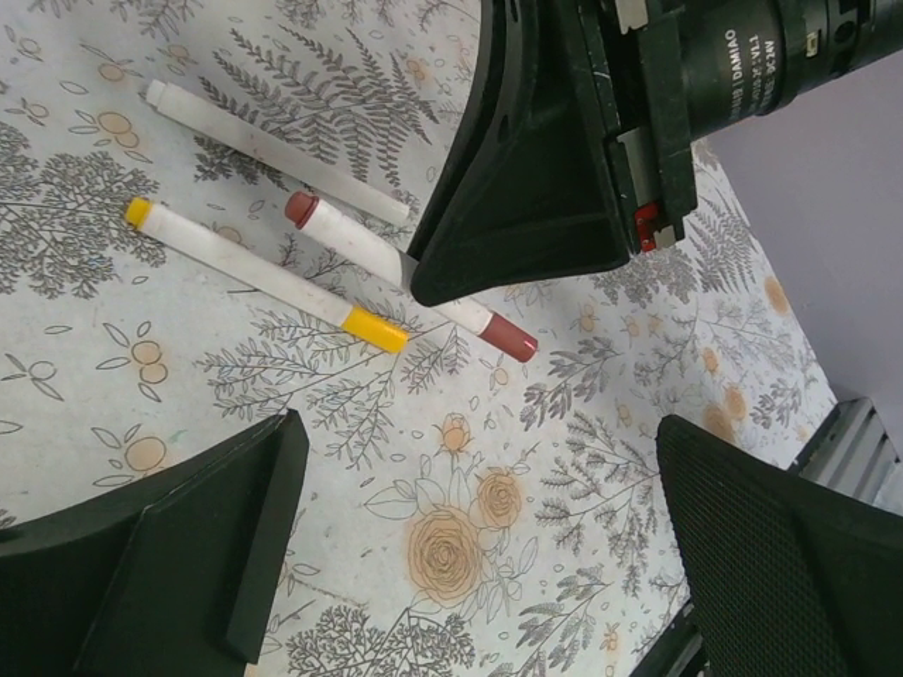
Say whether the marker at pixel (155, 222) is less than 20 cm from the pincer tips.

Yes.

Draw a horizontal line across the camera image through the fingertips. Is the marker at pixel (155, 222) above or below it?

Above.

